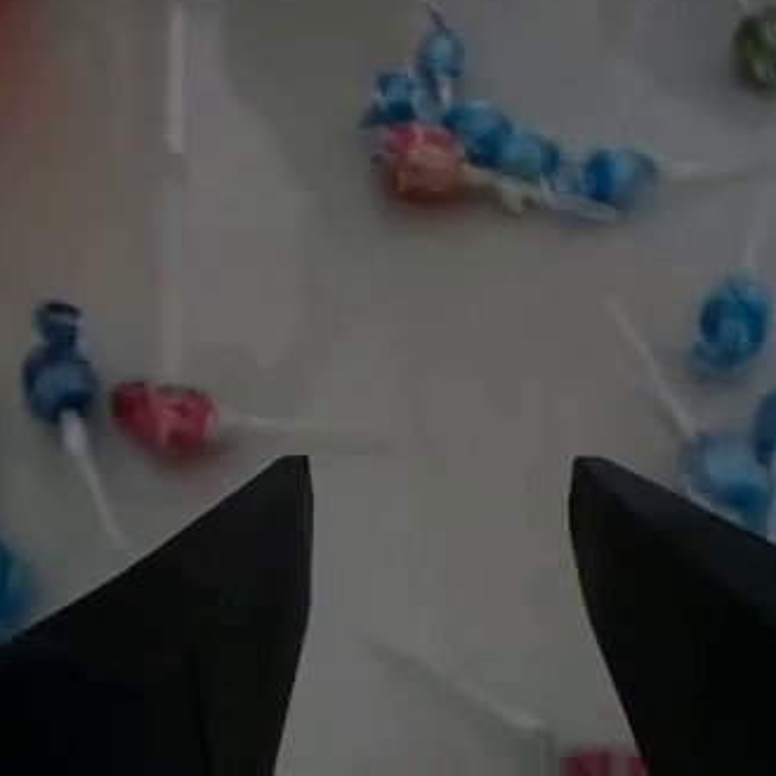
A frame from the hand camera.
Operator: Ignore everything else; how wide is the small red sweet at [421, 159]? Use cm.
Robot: 3.1 cm
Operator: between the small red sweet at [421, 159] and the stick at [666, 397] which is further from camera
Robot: the small red sweet
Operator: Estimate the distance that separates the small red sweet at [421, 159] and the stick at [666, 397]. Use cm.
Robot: 11.5 cm
